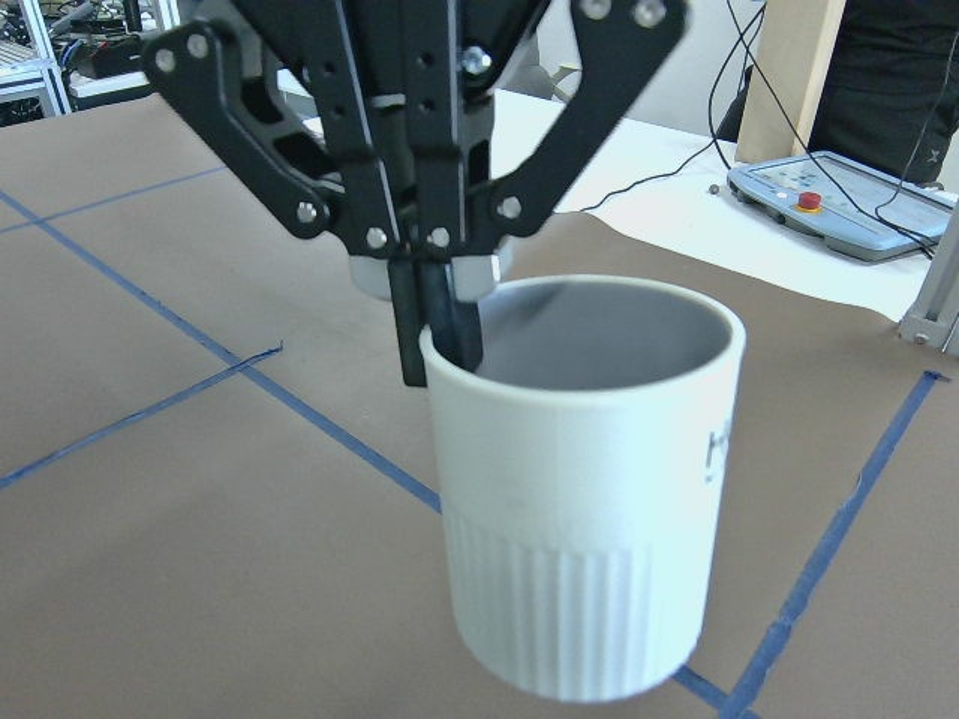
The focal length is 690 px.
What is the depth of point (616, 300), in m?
0.21
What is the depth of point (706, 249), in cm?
93.2
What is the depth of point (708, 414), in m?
0.16
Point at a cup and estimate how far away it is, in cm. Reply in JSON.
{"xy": [580, 441], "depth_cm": 15.0}
